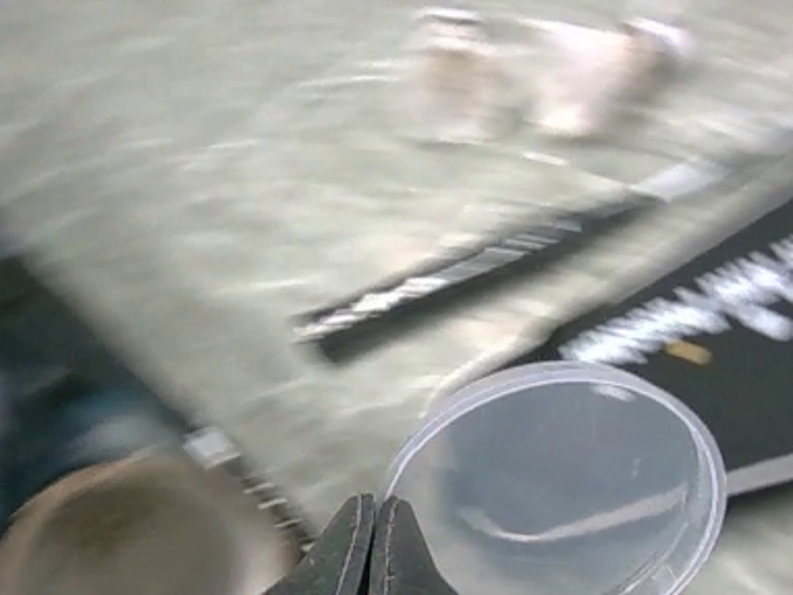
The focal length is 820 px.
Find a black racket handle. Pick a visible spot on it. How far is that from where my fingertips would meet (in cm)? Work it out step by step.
Where the fingertips would meet: at (376, 515), depth ≈ 14.9 cm
Black racket handle: at (387, 309), depth ≈ 47.3 cm
Forward = object depth − fingertip depth = 47.3 − 14.9 = 32.4 cm
Right of the fingertips ≈ -0.6 cm
Down from the fingertips ≈ -7.9 cm
Distance = √(forward² + right² + down²) = √(32.4² + (-0.6)² + (-7.9)²) = 33.4 cm
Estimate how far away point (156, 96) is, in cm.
57.7
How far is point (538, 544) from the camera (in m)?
0.179
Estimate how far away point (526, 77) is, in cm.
48.7
